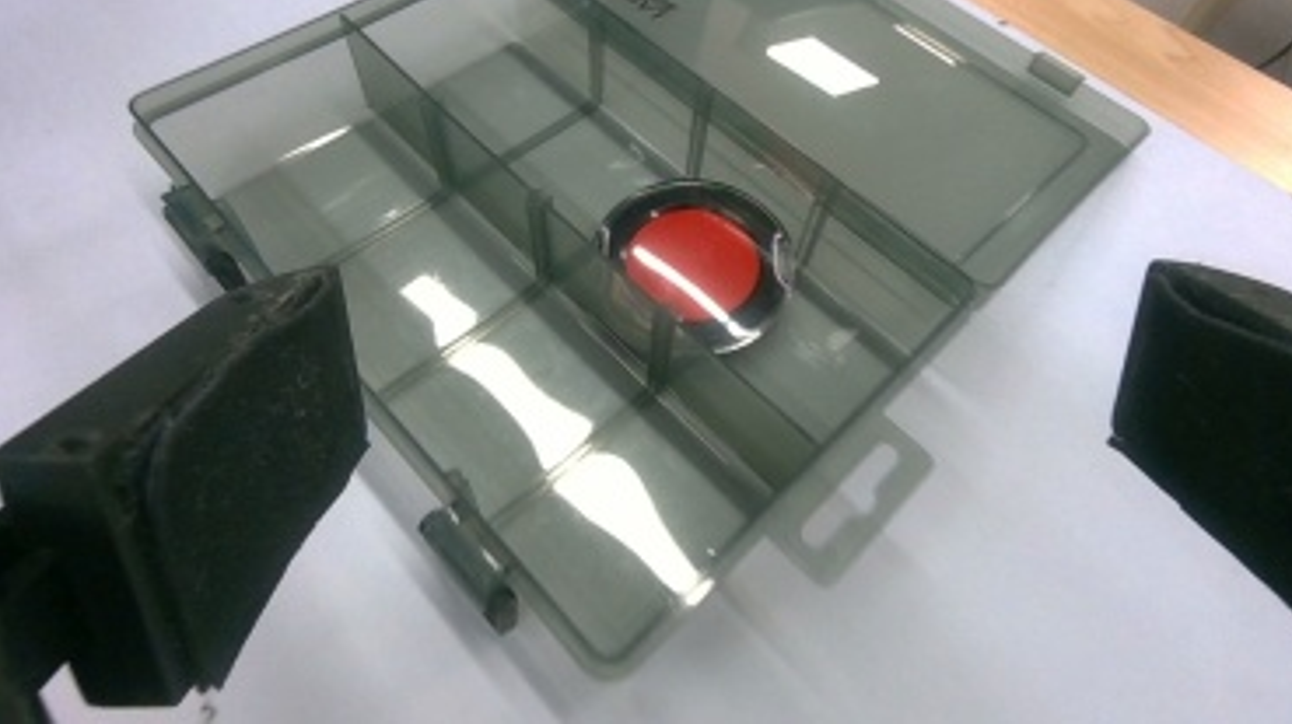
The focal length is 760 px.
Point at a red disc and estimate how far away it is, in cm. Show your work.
Location: (691, 257)
Opposite edges: (654, 221), (738, 306)
Size in pixels = sqrt((738 - 654)**2 + (306 - 221)**2) = 120 px
Real size ~ 3.8 cm
Distance = focal length * real size / size in pixels = 760 * 3.8 / 120 = 24.1 cm
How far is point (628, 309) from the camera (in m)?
0.200
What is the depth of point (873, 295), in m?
0.231
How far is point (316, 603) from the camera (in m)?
0.180
